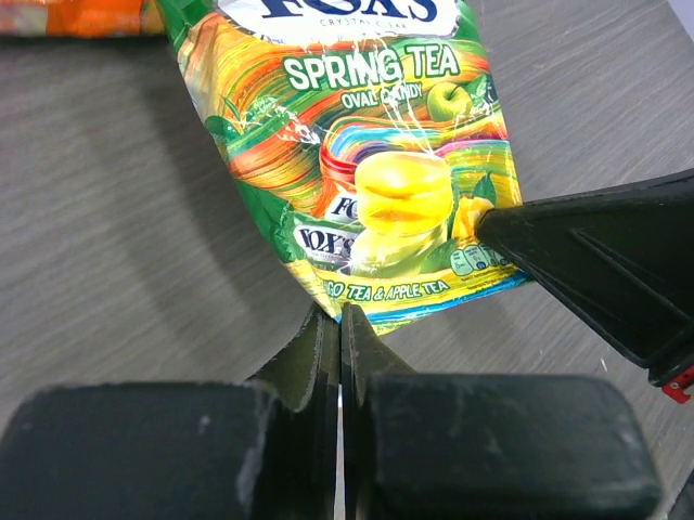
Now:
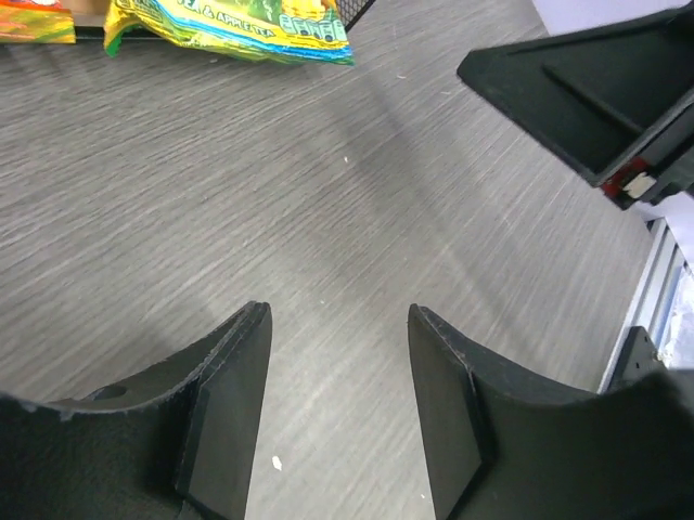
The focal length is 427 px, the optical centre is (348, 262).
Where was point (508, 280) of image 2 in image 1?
hidden
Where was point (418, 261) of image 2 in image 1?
hidden
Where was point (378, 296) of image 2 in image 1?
hidden
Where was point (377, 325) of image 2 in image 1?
hidden
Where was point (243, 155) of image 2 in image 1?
hidden
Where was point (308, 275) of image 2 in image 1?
hidden
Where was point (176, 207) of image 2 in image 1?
hidden
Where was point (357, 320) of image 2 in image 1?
hidden
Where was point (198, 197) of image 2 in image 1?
hidden
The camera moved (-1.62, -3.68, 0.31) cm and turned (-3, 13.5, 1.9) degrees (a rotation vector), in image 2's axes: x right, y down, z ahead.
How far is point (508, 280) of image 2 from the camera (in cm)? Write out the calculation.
Match in image 1: hidden, so can't triangulate
Depth by eye ≈ 33.3 cm
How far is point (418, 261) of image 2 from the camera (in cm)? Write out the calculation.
Match in image 1: hidden, so can't triangulate
Depth by eye ≈ 28.0 cm
